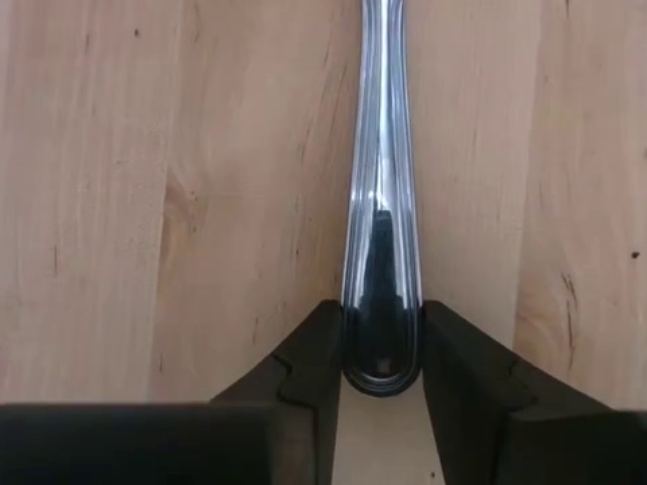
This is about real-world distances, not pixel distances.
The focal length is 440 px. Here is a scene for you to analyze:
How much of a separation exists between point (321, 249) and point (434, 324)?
0.030m

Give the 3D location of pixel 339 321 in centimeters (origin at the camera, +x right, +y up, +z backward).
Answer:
(0.3, -1.6, -9.1)

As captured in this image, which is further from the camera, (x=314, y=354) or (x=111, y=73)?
(x=111, y=73)

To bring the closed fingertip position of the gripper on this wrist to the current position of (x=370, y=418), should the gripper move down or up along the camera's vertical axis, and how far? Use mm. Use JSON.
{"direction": "down", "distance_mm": 22}

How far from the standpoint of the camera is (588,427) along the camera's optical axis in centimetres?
4.2

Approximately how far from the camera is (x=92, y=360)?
10.6 centimetres

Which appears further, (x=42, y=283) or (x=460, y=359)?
(x=42, y=283)

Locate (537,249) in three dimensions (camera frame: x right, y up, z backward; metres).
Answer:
(0.048, -0.002, -0.095)

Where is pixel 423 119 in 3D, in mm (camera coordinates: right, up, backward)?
(23, 28, -97)

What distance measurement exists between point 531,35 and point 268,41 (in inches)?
2.30

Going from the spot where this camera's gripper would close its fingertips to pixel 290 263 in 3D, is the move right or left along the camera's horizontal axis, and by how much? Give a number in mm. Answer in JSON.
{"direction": "left", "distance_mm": 24}

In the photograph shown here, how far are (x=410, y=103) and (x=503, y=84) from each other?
0.069ft

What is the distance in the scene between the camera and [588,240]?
94 millimetres

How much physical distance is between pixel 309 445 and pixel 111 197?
0.076 m

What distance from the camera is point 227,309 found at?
0.337 feet

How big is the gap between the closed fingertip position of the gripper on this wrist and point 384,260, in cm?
1.8

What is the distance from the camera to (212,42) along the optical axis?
10.1cm

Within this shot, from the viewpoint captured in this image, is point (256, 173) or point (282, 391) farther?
point (256, 173)

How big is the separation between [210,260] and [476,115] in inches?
2.71

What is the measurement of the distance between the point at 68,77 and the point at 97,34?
0.48 inches

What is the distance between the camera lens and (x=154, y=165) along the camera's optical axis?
103mm

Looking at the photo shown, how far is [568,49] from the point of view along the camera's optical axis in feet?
0.305

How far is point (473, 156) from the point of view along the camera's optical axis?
96mm

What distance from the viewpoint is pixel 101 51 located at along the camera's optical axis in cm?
10.4

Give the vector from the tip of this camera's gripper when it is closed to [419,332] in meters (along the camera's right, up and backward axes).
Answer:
(0.006, -0.001, 0.010)
